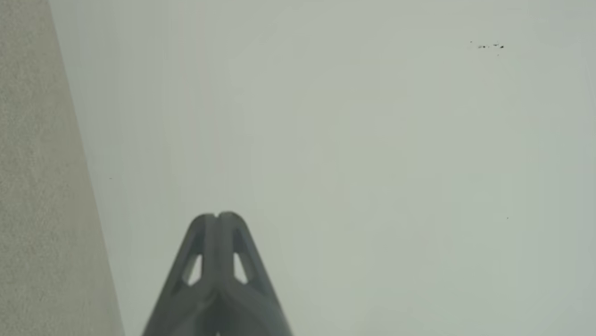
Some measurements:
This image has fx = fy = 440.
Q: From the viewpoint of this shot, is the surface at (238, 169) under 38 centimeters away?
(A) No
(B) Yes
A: (A) No
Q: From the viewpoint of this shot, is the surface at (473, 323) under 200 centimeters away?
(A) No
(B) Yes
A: (B) Yes
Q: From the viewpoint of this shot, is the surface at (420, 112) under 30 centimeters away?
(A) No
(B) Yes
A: (A) No
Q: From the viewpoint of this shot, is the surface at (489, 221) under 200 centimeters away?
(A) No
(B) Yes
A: (B) Yes
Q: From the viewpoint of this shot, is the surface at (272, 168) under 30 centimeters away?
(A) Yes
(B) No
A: (B) No
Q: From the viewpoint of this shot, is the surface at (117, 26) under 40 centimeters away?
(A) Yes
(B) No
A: (B) No
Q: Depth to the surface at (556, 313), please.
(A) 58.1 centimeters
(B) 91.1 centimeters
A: (B) 91.1 centimeters
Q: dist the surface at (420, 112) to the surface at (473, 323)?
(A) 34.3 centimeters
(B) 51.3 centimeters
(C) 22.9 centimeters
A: (B) 51.3 centimeters
